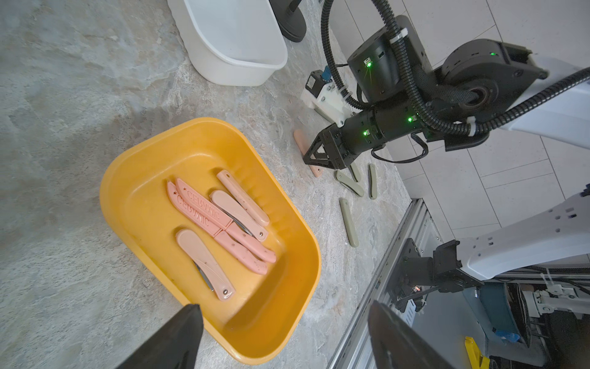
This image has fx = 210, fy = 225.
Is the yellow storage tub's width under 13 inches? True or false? True.
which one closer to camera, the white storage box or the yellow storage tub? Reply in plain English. In the depth comparison of the white storage box and the yellow storage tub, the closer one is the yellow storage tub.
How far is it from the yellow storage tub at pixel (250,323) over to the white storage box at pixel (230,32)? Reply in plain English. In the real scene, the yellow storage tub at pixel (250,323) and the white storage box at pixel (230,32) are separated by 17.3 inches, point to point.
